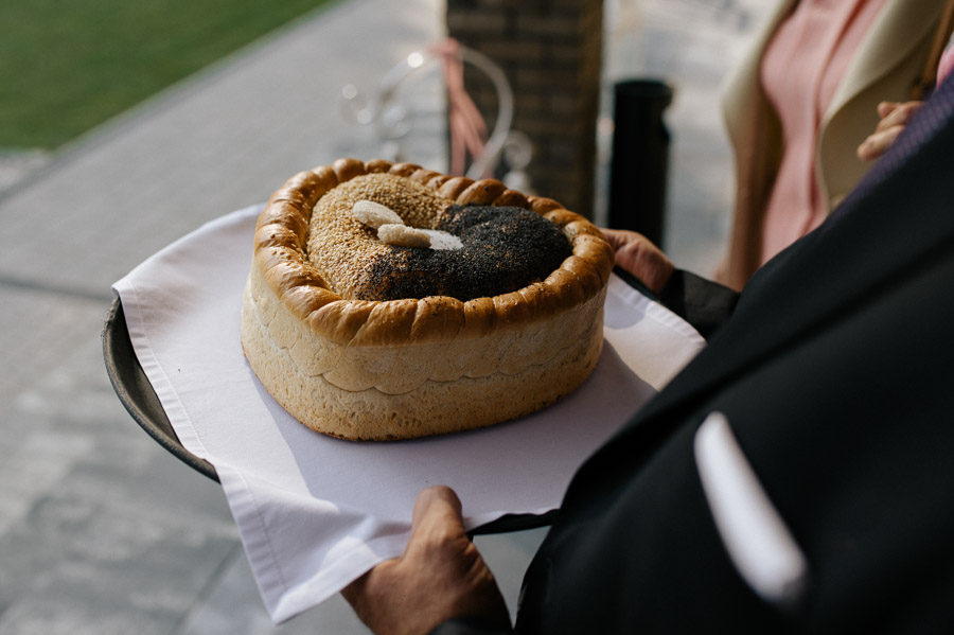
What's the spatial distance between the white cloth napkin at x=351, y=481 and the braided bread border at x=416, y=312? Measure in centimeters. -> 13.0 centimeters
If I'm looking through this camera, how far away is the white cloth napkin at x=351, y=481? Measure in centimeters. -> 81.2 centimeters
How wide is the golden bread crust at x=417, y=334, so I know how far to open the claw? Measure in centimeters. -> 27.2 centimeters
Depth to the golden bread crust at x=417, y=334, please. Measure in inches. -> 32.4 inches
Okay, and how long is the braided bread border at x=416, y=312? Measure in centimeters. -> 26.5 centimeters
